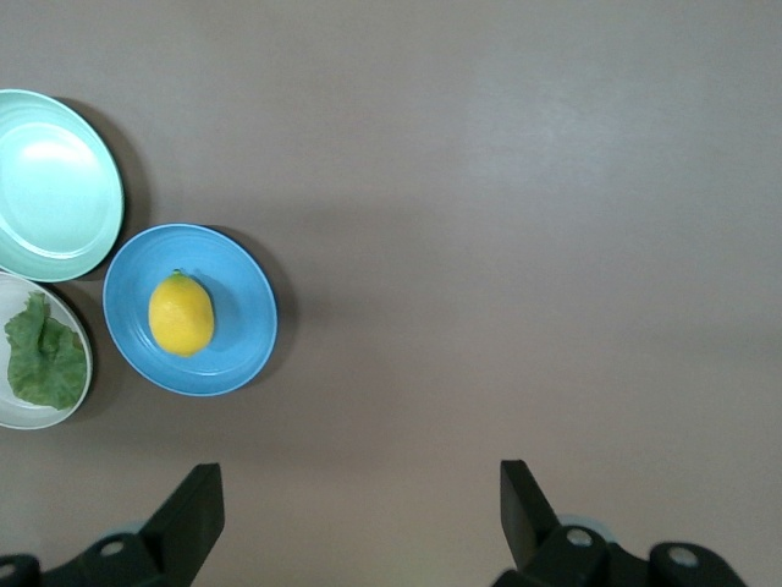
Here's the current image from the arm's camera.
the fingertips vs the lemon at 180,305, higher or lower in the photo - lower
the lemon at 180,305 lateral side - left
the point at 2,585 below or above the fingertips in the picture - below
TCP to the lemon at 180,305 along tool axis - 32.0 cm
